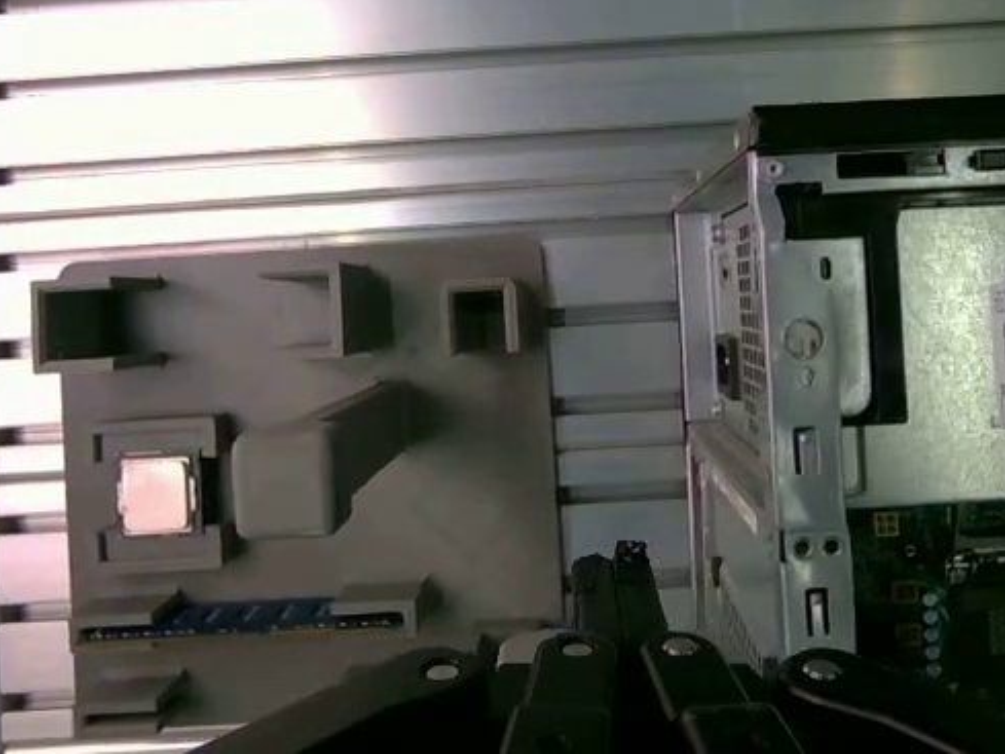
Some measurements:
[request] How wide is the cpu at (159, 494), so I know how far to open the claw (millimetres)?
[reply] 34
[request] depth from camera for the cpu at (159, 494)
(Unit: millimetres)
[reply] 347
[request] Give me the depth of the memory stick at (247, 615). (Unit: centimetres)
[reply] 34.4
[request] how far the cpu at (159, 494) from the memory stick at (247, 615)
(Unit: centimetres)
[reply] 6.4
